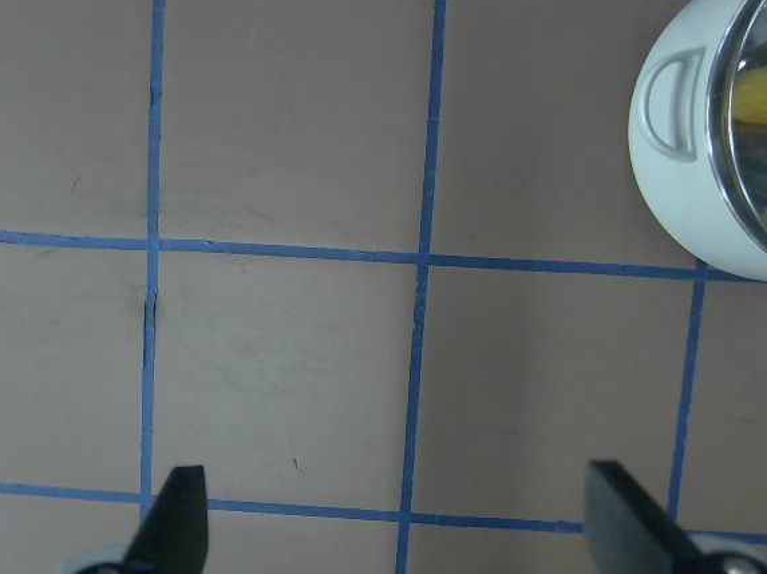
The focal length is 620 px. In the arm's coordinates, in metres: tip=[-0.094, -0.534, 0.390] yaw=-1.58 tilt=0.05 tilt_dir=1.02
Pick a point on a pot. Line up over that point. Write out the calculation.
Pot: at (679, 161)
Going straight down, the gripper lands at: (374, 284)
Error right in the image ≈ 0.207 m
Error up in the image ≈ 0.097 m
Image right, in the arm's axes = (cos(yaw), sin(yaw)) = (cos(-1.58), sin(-1.58)) = (-0.009, -1.000)
Image up, in the arm's axes = (-sin(yaw), cos(yaw)) = (1.000, -0.009)
Move = error right · image right + error up · image up = 0.207 · (-0.009, -1.000) + 0.097 · (1.000, -0.009) = (0.095, -0.208) m
New position = tip + move = (-0.094, -0.534) + (0.095, -0.208) = (0.001, -0.742) m
Length of the move = √(0.095² + (-0.208)²) = 0.229 m
Lined up already (within 0.02 m)? 0.229 ≥ 0.02, so no
